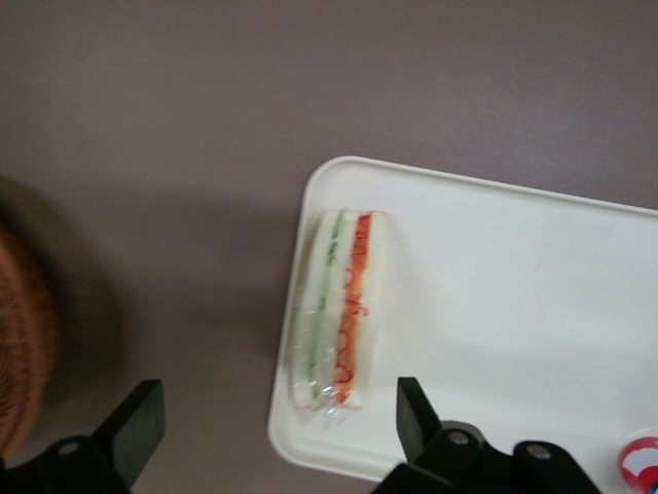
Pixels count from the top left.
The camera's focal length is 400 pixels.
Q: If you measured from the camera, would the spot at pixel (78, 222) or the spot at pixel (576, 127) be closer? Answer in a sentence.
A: Looking at the spot at pixel (78, 222) and the spot at pixel (576, 127), what sits nearer the lens is the spot at pixel (576, 127).
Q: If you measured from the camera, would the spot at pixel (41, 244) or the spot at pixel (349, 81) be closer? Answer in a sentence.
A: Looking at the spot at pixel (41, 244) and the spot at pixel (349, 81), what sits nearer the lens is the spot at pixel (349, 81).
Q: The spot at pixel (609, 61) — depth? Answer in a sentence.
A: The distance from the camera to the spot at pixel (609, 61) is 28.3 centimeters.
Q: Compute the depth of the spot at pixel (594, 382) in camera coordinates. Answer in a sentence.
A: The distance between the camera and the spot at pixel (594, 382) comes out to 32.3 centimeters.
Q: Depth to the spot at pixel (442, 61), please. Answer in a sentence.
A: From the look of it, the spot at pixel (442, 61) is 29.3 centimeters from the camera.
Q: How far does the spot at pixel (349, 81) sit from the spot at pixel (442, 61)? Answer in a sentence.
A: distance from the spot at pixel (442, 61) to the spot at pixel (349, 81) is roughly 7.0 centimeters
